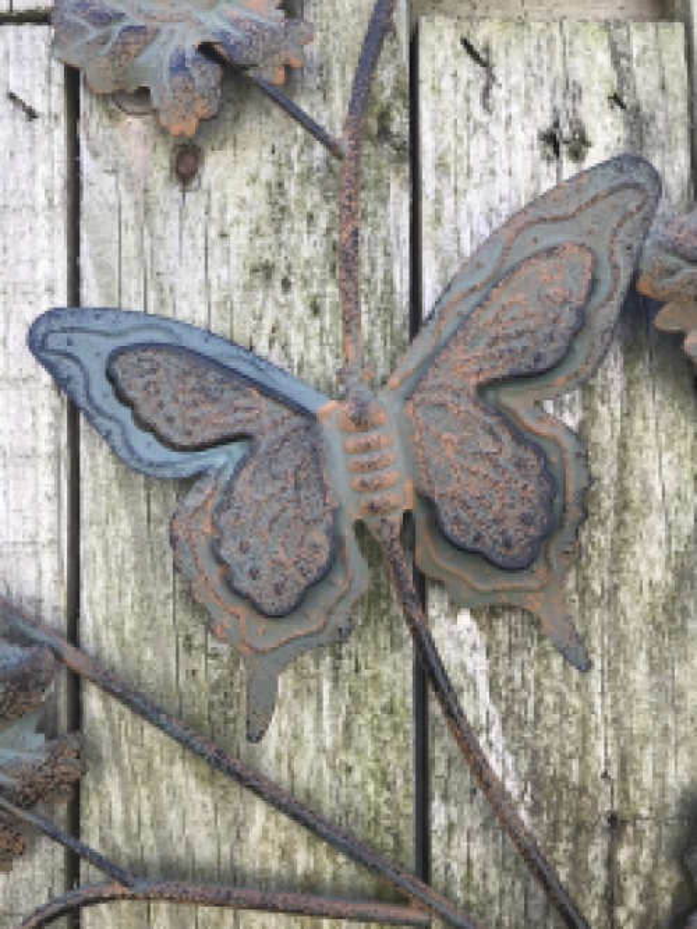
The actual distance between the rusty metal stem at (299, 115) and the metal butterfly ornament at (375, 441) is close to 3.8 inches.
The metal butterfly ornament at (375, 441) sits 16.5 inches from the camera.
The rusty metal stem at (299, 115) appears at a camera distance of 17.2 inches.
